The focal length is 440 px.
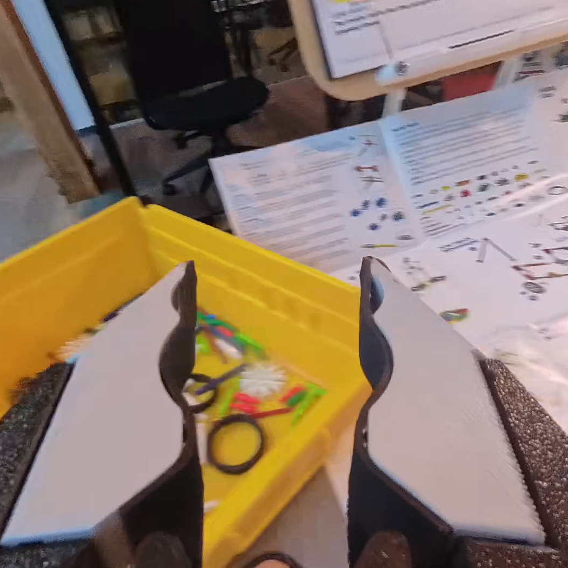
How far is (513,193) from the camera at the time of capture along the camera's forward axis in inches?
19.34

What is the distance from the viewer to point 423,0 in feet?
1.36

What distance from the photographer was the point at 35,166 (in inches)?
124.17

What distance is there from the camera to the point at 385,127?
1.579ft

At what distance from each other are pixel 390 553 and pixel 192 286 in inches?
3.56

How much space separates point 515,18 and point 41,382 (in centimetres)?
52.0

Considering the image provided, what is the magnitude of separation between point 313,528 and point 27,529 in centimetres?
23.4

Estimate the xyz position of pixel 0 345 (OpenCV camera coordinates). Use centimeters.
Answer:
(-24.9, 5.6, 37.9)

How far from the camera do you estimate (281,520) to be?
0.861 feet

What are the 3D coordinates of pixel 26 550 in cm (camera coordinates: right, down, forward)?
(-3.5, 3.7, 5.7)

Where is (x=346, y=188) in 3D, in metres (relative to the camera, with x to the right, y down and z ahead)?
(0.065, -0.097, 0.463)

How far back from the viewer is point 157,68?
2035 mm

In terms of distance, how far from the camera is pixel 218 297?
0.40 m

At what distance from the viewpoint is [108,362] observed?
3.60 inches

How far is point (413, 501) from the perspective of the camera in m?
0.06
